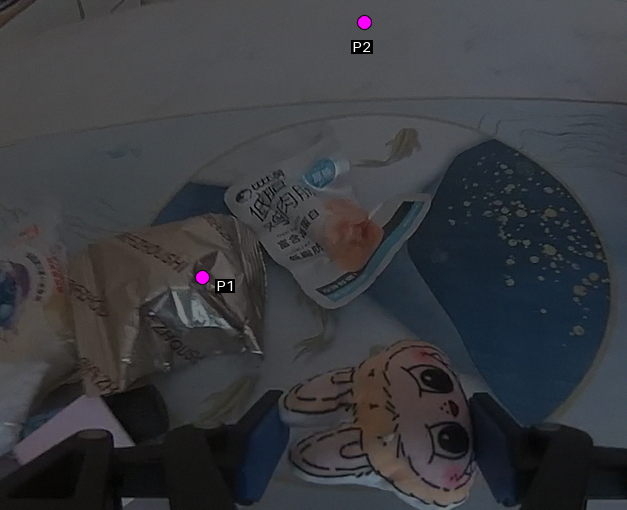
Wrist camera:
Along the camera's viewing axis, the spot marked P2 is 0.471 m out.
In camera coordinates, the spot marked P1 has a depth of 0.203 m.
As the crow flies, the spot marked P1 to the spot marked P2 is 0.366 m.
